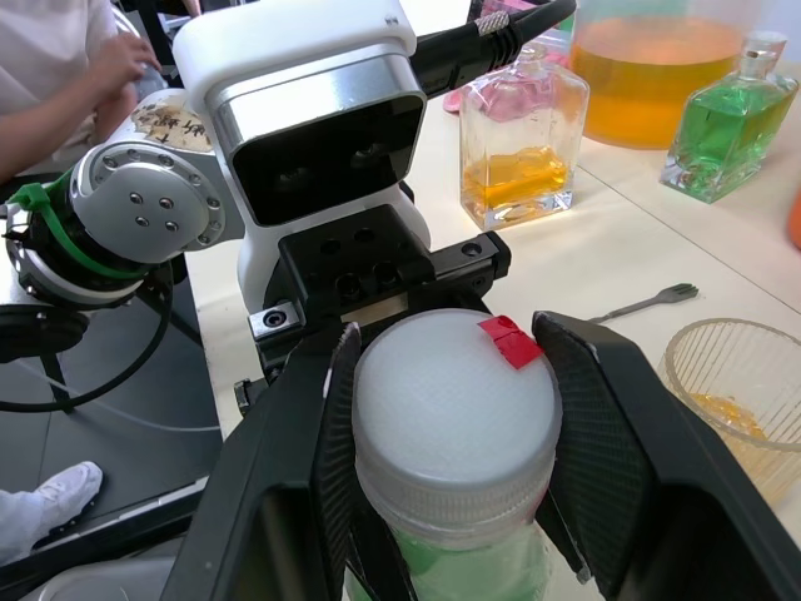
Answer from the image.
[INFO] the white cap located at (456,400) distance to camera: 3.2 in
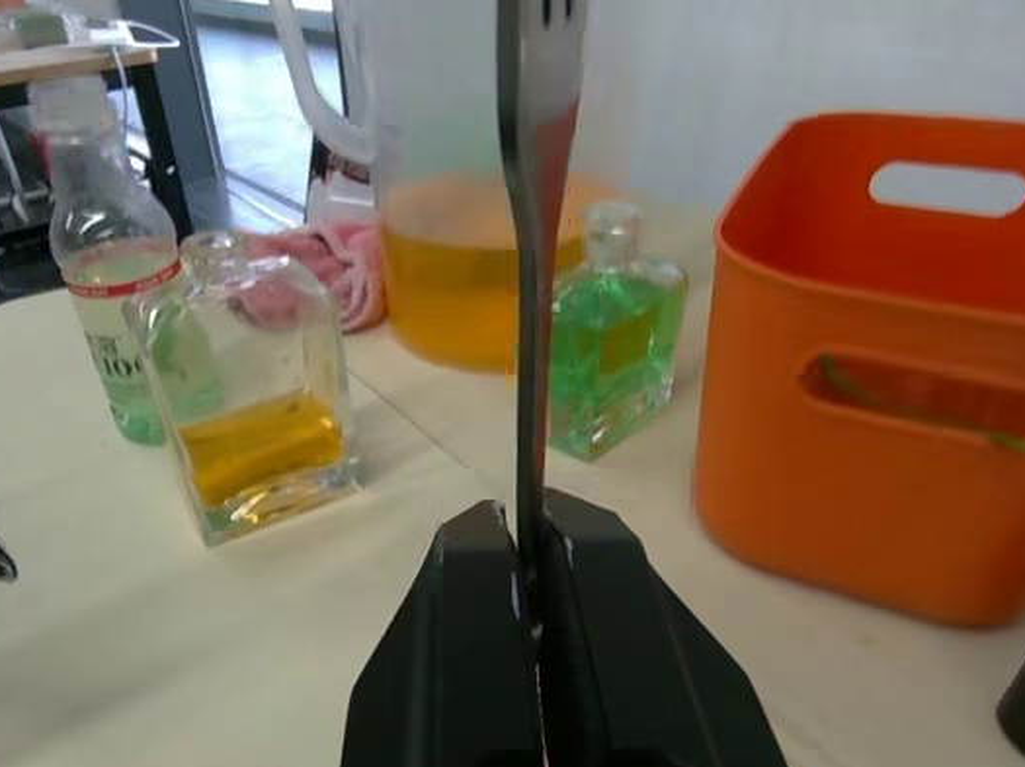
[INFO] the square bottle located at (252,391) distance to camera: 14.3 in
